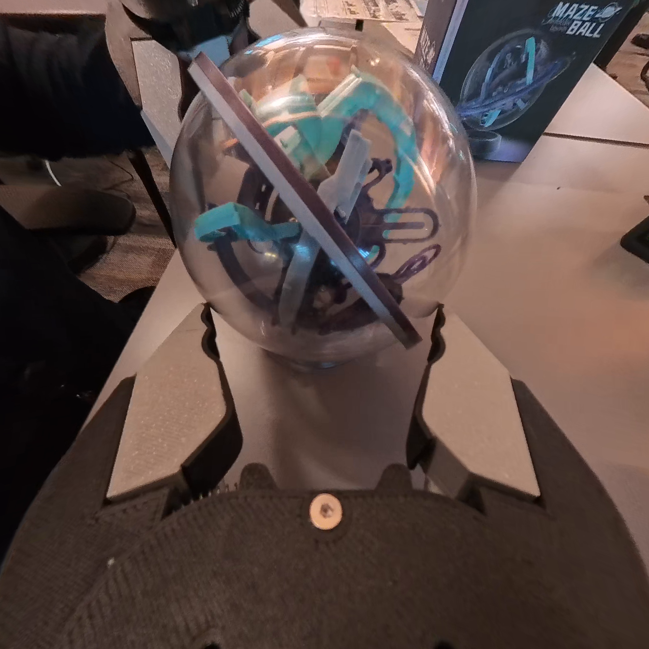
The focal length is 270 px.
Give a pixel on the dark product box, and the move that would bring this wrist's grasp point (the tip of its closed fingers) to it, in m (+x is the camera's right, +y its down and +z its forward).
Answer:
[526, 70], offset (0.237, -0.283, 0.165)

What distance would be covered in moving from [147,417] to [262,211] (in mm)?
71

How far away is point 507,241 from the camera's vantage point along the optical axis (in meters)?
0.31

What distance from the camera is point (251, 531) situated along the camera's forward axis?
4.7cm

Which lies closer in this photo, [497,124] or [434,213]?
[434,213]

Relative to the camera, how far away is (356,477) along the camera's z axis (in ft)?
0.59

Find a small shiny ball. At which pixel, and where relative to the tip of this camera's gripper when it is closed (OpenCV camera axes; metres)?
(268, 254), offset (-0.019, -0.010, -0.058)

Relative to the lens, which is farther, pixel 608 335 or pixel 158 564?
pixel 608 335

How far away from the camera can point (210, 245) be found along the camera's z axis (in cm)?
10.1

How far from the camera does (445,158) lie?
0.338ft

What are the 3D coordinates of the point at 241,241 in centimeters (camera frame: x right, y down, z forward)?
(-2.9, -2.9, 9.6)

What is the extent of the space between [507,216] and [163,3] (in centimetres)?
37.1

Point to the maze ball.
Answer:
[327, 195]

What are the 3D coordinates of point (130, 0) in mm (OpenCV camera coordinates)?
(-112, -187, 158)

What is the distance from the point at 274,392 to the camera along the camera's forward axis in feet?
0.67

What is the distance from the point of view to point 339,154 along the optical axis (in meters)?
0.09

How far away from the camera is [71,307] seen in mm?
260

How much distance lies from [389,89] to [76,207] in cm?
47.1

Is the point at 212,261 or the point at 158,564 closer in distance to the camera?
the point at 158,564

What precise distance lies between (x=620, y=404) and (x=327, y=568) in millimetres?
297
